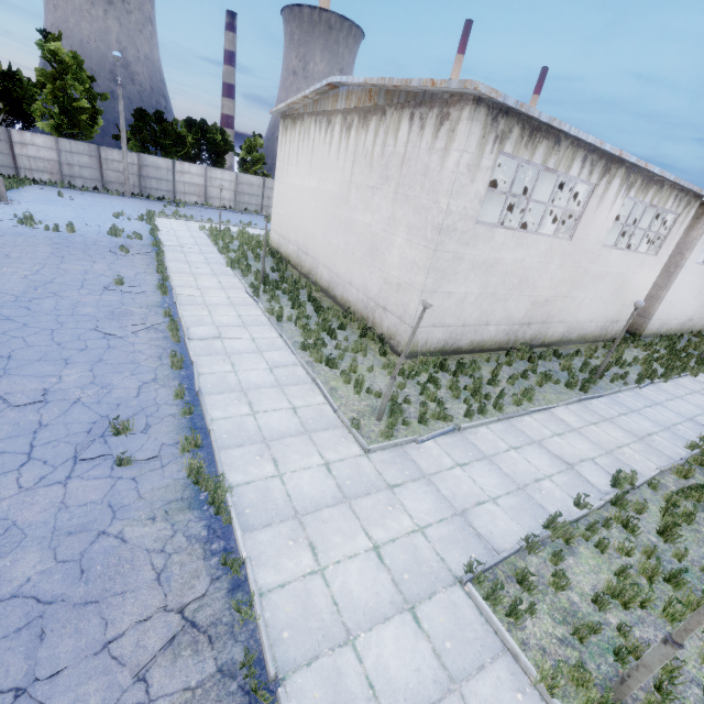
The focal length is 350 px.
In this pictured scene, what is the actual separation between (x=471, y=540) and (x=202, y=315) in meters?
11.0

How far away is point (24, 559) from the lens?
15.7ft

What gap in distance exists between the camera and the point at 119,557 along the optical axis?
16.3ft

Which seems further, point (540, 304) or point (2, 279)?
point (540, 304)

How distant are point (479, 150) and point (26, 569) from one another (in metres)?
12.9

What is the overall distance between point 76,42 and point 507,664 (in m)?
118

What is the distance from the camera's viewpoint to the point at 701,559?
711cm

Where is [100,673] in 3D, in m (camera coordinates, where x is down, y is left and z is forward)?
(3.59, 2.81, 3.93)

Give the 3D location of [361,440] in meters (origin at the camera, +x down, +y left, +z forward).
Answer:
(2.04, -0.22, 8.11)

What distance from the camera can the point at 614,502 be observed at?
7.95m

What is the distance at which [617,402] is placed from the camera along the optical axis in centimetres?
1311

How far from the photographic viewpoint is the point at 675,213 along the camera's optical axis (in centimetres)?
1714

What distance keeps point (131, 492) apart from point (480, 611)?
5.93 metres

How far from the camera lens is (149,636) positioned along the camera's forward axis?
429 cm

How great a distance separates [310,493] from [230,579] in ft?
6.48

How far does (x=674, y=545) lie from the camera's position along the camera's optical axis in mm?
7285

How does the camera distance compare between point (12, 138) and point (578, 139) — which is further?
point (12, 138)

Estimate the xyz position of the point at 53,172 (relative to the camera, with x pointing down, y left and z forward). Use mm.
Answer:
(-15336, 25466, 30016)

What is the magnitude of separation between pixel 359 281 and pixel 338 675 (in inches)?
498

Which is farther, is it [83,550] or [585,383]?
[585,383]

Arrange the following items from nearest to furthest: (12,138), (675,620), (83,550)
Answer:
1. (83,550)
2. (675,620)
3. (12,138)

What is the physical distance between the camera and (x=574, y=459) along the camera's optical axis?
30.3 ft

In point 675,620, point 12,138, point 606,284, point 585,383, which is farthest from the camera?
point 12,138
